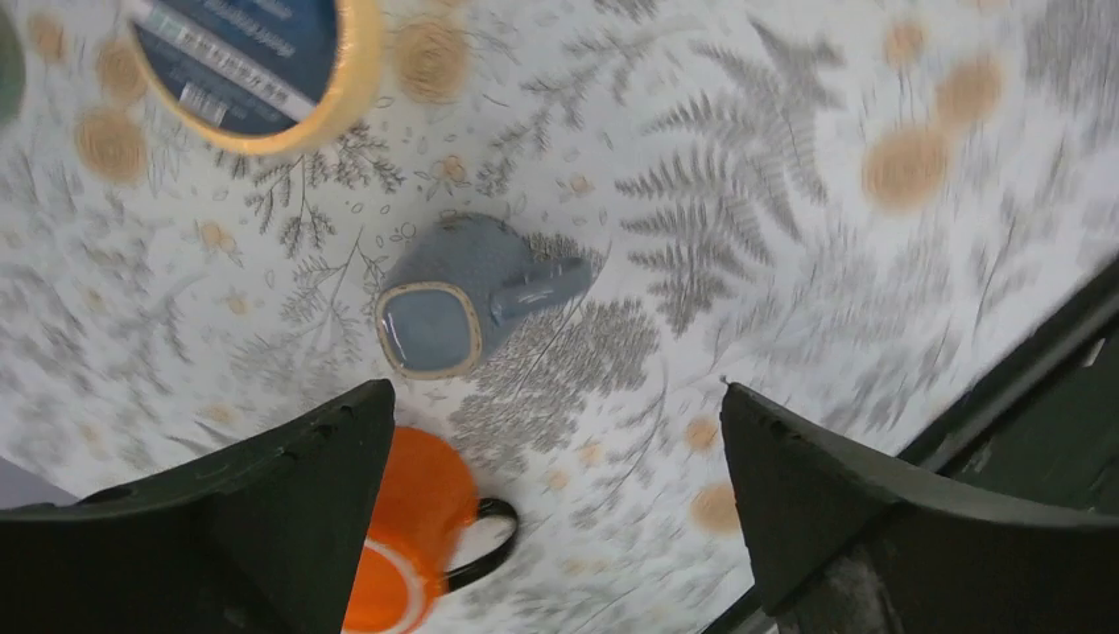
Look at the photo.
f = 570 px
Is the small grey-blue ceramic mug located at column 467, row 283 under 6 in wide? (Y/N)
Y
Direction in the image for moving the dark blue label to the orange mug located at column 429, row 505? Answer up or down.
down
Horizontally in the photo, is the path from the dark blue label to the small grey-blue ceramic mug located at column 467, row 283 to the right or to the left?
right
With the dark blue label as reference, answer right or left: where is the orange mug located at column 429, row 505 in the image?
right
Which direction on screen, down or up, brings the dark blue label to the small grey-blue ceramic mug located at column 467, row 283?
down
